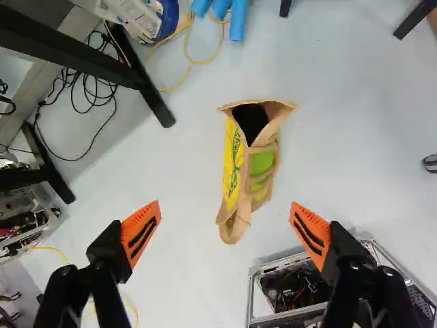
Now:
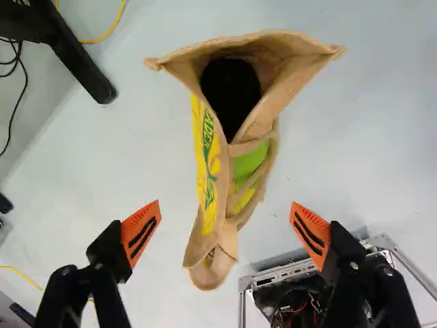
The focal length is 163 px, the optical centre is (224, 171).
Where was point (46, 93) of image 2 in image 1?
[127, 119]
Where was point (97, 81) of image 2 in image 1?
[165, 114]
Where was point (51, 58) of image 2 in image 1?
[136, 97]
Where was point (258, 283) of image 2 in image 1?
[265, 271]
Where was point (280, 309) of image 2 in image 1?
[282, 292]
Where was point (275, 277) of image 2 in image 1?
[279, 266]
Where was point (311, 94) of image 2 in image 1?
[303, 126]
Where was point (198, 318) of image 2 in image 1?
[209, 316]
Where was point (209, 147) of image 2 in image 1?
[237, 151]
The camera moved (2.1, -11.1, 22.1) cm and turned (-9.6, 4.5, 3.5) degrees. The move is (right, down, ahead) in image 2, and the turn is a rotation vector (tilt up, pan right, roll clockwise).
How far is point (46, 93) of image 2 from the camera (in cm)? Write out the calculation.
Match in image 1: (127, 119)
Lens distortion: too large to triangulate
Depth ~ 55.1 cm
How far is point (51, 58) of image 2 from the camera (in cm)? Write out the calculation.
Match in image 1: (136, 97)
Lens distortion: too large to triangulate
Depth ~ 50.5 cm
